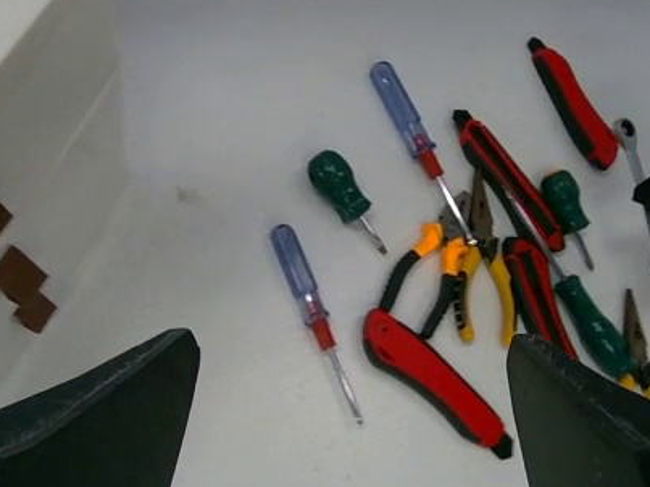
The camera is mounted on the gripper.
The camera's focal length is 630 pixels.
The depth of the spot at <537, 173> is 59.3 cm.
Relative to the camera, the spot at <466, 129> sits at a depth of 57.0 cm.
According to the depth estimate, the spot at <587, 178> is 60.7 cm from the camera.
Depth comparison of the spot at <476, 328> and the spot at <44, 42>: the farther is the spot at <476, 328>.
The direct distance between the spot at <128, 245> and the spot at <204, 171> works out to 8.4 cm.
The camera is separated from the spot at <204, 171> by 50.9 cm.
